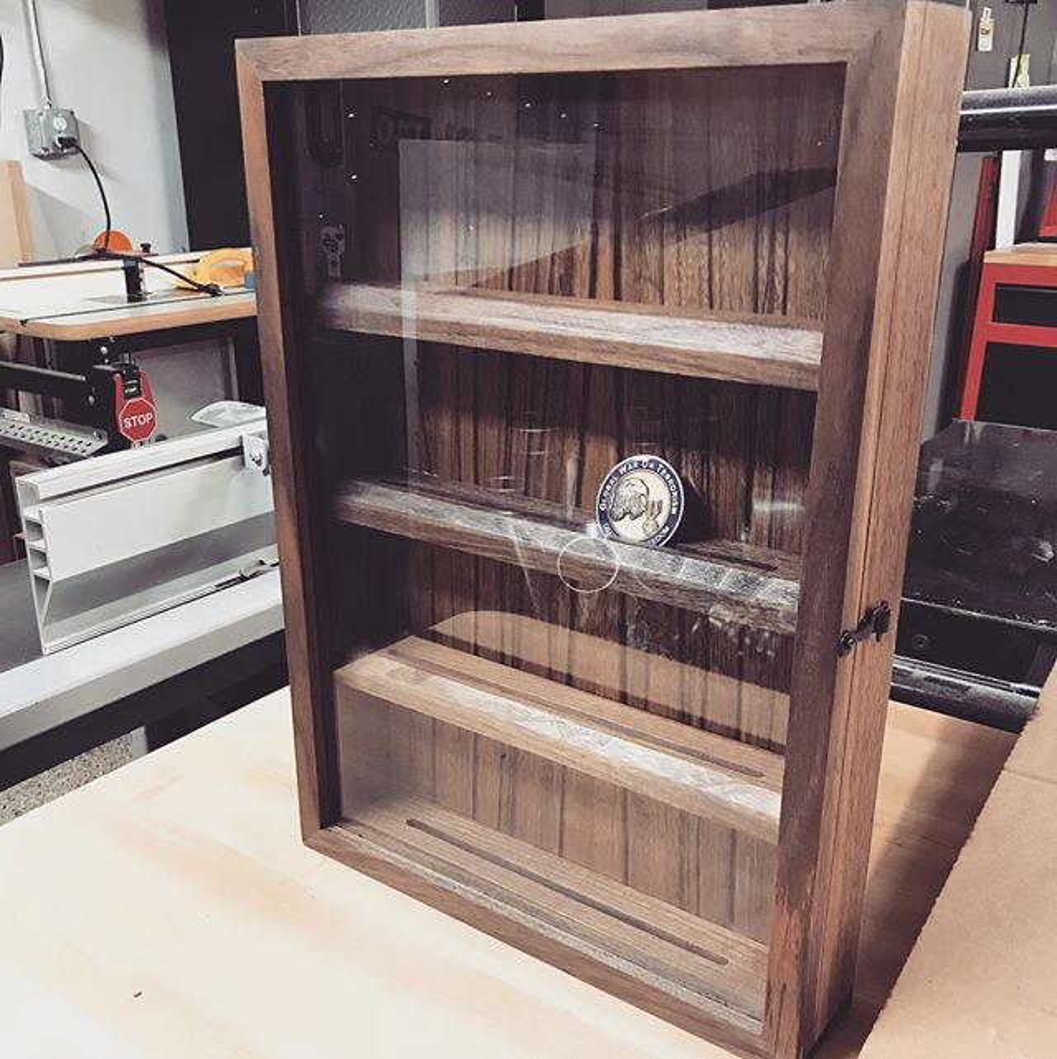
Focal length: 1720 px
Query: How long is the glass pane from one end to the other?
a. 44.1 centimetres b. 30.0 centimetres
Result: a. 44.1 centimetres
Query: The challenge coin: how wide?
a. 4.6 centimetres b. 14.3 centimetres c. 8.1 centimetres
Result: a. 4.6 centimetres
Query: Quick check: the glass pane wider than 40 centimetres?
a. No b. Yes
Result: a. No
